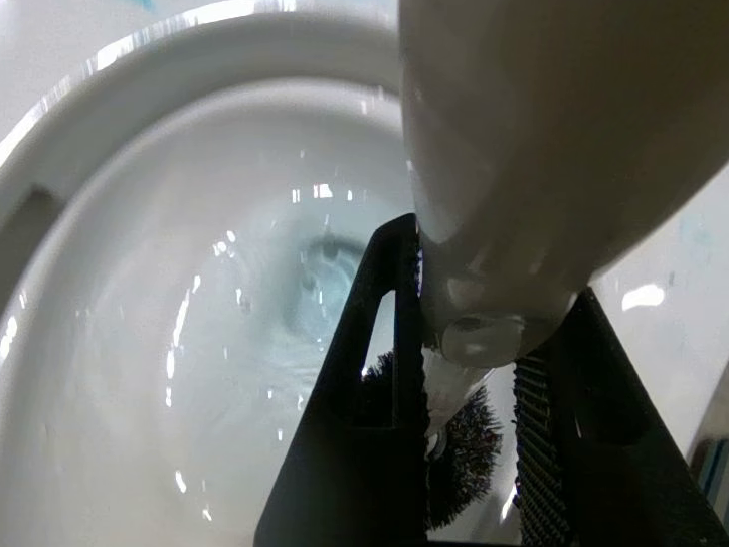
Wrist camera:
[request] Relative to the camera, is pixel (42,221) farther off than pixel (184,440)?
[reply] no
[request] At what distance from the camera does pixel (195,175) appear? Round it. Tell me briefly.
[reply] In camera coordinates, pixel (195,175) has a depth of 39 cm.
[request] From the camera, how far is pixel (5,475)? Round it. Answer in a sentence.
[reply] In this image, the depth of pixel (5,475) is roughly 32 cm.
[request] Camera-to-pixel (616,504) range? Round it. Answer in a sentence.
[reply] The estimated depth of pixel (616,504) from the camera is 7 cm.
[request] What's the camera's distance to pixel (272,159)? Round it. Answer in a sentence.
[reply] The distance from the camera to pixel (272,159) comes out to 40 cm.
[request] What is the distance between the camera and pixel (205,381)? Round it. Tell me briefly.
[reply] From the lens, pixel (205,381) is about 42 cm away.
